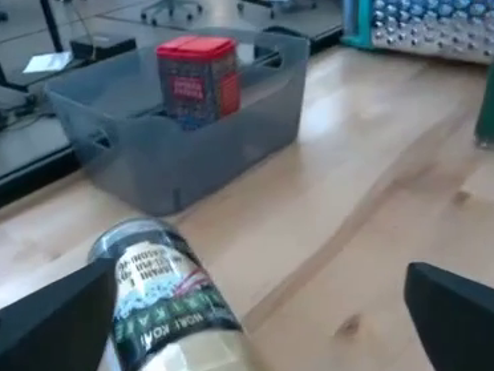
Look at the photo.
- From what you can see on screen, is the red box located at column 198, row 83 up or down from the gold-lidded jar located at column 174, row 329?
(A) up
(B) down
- (A)
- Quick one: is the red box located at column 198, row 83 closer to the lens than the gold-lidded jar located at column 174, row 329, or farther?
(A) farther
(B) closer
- (A)
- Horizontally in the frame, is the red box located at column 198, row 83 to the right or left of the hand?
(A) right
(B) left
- (B)
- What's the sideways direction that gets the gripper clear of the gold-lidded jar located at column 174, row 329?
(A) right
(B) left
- (A)
